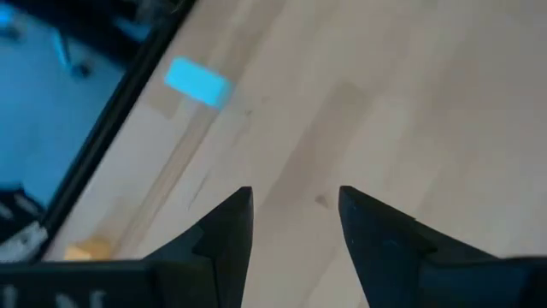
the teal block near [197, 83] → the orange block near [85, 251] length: 8.6 inches
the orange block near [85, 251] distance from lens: 11.7 inches
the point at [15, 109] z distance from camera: 49.1 inches
